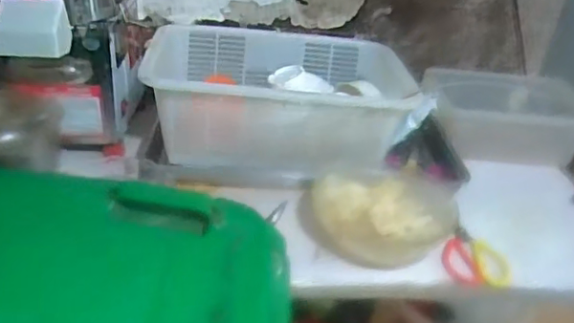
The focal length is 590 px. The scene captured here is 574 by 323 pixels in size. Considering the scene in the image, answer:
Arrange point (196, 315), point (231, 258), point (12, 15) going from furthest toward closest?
1. point (12, 15)
2. point (231, 258)
3. point (196, 315)

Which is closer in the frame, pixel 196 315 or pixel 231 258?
pixel 196 315

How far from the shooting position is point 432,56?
4.523 feet

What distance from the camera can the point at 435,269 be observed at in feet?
3.059

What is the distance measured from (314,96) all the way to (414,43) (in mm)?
429

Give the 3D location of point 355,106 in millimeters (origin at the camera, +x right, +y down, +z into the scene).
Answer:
(121, -97, 1041)

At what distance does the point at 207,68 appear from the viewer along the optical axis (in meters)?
1.294

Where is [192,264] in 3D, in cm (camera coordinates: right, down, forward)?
(-10.1, 11.0, 63.2)

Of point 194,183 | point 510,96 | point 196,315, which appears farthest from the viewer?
point 510,96

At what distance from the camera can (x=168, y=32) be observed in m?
1.231

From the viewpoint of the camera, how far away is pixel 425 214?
0.896 metres

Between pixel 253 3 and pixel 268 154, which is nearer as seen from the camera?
pixel 268 154

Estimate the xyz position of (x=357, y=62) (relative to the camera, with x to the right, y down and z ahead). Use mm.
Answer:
(158, -222, 1325)

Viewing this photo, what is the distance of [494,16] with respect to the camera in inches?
52.72

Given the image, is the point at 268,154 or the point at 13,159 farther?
the point at 268,154

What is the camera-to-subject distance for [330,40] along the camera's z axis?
1331 millimetres

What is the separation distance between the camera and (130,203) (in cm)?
71.9

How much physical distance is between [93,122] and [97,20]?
0.592 ft

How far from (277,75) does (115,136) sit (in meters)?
0.352

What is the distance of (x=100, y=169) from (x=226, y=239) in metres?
0.384

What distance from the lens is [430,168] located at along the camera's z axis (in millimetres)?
1206

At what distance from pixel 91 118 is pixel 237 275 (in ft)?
1.825

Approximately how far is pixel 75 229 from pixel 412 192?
524 millimetres
